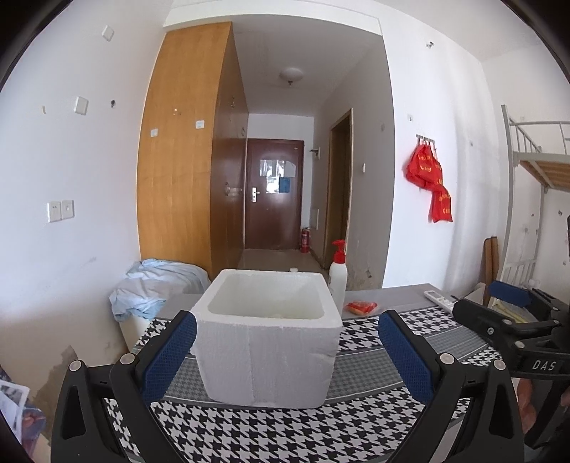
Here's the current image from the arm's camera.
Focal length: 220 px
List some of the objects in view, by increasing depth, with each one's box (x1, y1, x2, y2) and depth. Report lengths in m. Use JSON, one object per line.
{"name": "white styrofoam box", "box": [192, 270, 342, 409], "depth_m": 0.226}
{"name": "white pump bottle", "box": [328, 240, 347, 317], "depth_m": 0.487}
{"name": "white remote control", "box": [424, 290, 455, 313], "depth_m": 0.519}
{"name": "red plastic packet", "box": [344, 301, 378, 316], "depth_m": 0.537}
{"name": "light blue cloth", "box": [109, 259, 211, 322], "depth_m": 1.092}
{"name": "red bag", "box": [405, 144, 442, 191], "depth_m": 1.239}
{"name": "wooden wardrobe", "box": [137, 22, 248, 279], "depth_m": 1.286}
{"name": "red bag", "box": [431, 185, 453, 223], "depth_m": 1.356}
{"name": "white ceiling light", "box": [279, 67, 304, 86], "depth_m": 2.018}
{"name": "brown door", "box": [323, 112, 352, 269], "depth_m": 2.807}
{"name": "brown door", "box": [245, 139, 304, 249], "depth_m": 3.782}
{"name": "red fire extinguisher", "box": [300, 228, 310, 254], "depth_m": 3.922}

